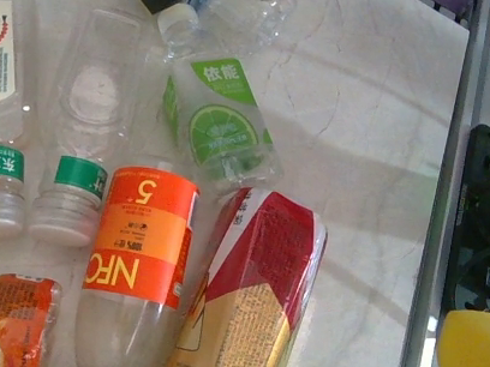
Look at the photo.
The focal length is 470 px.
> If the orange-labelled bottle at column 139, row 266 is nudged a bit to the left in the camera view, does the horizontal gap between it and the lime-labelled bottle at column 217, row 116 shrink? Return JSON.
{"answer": "no"}
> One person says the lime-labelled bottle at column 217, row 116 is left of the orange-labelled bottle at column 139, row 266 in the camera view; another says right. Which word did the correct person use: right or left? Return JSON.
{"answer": "right"}
